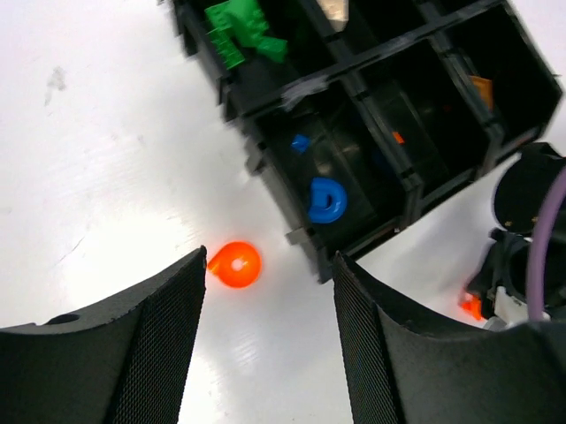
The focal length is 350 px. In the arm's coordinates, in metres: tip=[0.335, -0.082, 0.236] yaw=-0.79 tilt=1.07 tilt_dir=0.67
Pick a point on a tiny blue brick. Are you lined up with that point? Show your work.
Tiny blue brick: pixel (302, 141)
Spot straight below the gripper: (236, 267)
Error right in the picture ≈ 0.069 m
Error up in the picture ≈ 0.144 m
Picture right, in the arm's axes = (cos(yaw), sin(yaw)) = (cos(-0.79), sin(-0.79)) = (0.704, -0.710)
Picture up, in the arm's axes = (-sin(yaw), cos(yaw)) = (0.710, 0.704)
Move = error right · picture right + error up · picture up = 0.069 · (0.704, -0.710) + 0.144 · (0.710, 0.704) = (0.151, 0.052) m
Goal = tip + move = (0.335, -0.082) + (0.151, 0.052) = (0.486, -0.030) m
Distance to move = √(0.151² + 0.052²) = 0.160 m
Lined up (within 0.02 m)? 0.160 ≥ 0.02, so no
